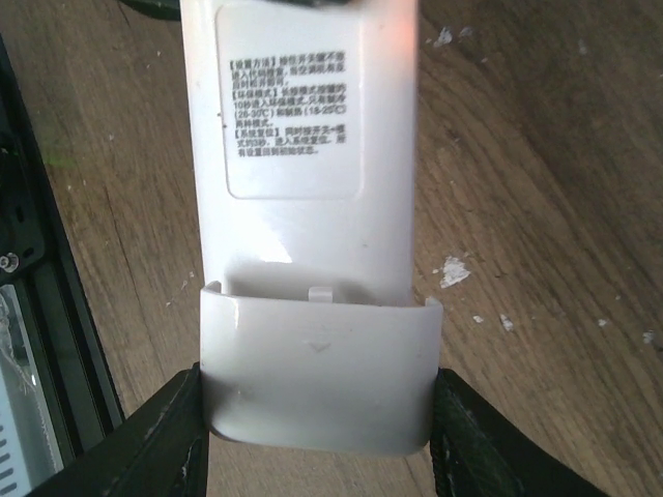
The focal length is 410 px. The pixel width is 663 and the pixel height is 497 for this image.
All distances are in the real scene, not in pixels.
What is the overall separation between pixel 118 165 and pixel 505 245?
0.976 ft

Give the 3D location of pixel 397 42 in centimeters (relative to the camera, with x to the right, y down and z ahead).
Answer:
(1.4, -4.2, 8.1)

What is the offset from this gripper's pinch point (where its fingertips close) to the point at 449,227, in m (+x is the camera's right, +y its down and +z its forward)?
(0.075, -0.048, 0.164)

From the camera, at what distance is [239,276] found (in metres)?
0.095

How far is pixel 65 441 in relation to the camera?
11.79 inches

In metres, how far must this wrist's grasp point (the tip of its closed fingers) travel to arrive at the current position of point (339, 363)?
0.013

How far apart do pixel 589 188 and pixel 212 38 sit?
24.2 cm

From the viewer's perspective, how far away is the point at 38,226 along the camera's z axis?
0.323 meters

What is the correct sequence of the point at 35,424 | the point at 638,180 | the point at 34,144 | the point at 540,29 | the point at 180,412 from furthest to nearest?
the point at 34,144 > the point at 35,424 > the point at 540,29 > the point at 638,180 > the point at 180,412

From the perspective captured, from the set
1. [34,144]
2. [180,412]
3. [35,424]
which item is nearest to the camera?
[180,412]

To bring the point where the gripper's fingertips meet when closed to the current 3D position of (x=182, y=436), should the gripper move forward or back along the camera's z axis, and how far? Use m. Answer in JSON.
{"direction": "back", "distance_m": 0.018}

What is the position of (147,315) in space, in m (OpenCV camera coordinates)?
(-0.136, 0.050, 0.302)

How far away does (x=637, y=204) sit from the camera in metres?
0.236

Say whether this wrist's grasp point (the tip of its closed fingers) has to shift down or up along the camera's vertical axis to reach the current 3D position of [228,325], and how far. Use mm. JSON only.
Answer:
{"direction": "up", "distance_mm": 18}

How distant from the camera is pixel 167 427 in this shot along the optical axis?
0.227 feet

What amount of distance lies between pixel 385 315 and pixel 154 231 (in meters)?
0.269

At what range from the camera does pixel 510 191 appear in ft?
0.833

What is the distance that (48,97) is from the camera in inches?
13.87

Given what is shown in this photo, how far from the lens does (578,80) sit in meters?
0.253

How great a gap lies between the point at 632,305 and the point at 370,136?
0.746ft

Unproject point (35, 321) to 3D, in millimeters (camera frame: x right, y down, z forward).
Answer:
(-236, 59, 321)

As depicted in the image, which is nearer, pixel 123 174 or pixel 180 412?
pixel 180 412

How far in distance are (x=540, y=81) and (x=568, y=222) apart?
3.69 inches

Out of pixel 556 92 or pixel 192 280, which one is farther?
pixel 192 280

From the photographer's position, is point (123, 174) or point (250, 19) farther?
point (123, 174)

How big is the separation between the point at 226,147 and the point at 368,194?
0.111ft

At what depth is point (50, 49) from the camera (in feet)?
1.179
